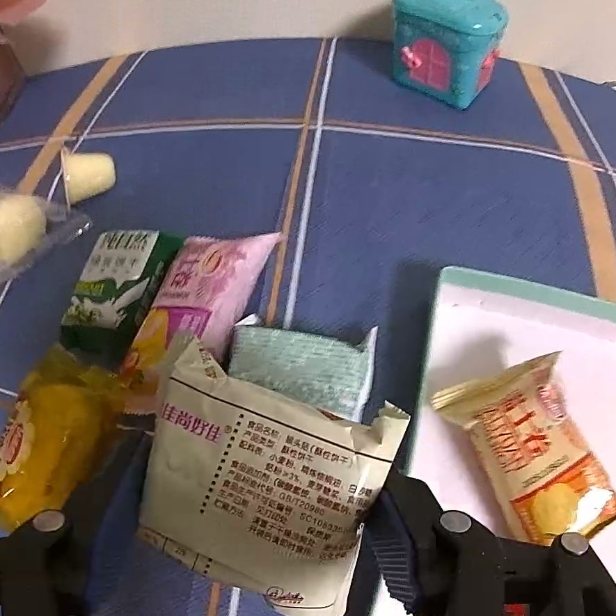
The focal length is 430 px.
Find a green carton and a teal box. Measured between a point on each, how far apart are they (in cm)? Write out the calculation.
Green carton: pixel (114, 295), depth ≈ 22.1 cm
Teal box: pixel (445, 41), depth ≈ 23.4 cm
Gap in the image plane ≈ 28.5 cm
Depth gap = 23.4 − 22.1 = 1.3 cm
Distance = √(gap in the image plane² + depth gap²) = √(28.5² + 1.3²) = 28.5 cm
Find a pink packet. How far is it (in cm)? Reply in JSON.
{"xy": [204, 295], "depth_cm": 19.6}
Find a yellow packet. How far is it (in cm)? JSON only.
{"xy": [44, 448], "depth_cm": 17.3}
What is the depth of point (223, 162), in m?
0.28
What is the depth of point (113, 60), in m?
0.40
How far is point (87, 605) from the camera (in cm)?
6.2
